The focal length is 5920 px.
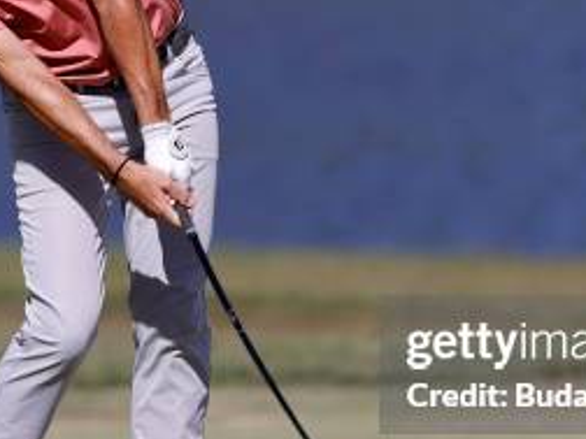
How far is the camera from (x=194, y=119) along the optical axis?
1333 centimetres

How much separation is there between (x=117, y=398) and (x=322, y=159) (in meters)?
33.6

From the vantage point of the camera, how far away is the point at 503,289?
36.8 metres

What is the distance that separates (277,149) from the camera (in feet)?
200

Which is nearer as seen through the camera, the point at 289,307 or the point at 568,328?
the point at 568,328

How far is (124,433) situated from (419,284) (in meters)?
13.9

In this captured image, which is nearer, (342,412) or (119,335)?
(342,412)

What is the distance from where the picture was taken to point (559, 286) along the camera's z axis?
120 ft

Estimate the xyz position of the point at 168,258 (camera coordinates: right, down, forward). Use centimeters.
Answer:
(-28, 9, 1317)

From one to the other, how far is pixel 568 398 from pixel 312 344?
645 centimetres

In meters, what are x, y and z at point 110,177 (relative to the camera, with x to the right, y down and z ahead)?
(-0.39, -0.09, 12.72)

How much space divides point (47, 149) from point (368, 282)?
25.0 meters

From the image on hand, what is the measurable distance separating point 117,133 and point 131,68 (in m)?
0.46

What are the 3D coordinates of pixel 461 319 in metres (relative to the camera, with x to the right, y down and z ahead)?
(0.89, 0.53, 31.12)

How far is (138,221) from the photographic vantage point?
1314 cm

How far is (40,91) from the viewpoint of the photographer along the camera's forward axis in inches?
498

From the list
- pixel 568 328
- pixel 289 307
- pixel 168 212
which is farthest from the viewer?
pixel 289 307

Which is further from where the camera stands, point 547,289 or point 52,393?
point 547,289

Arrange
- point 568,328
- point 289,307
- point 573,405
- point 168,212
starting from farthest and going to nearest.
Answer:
point 289,307 → point 568,328 → point 573,405 → point 168,212

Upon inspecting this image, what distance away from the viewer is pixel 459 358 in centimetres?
2774

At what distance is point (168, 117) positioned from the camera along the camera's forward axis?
508 inches

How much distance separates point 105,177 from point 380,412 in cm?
1150

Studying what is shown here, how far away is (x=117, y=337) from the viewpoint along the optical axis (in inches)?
1284
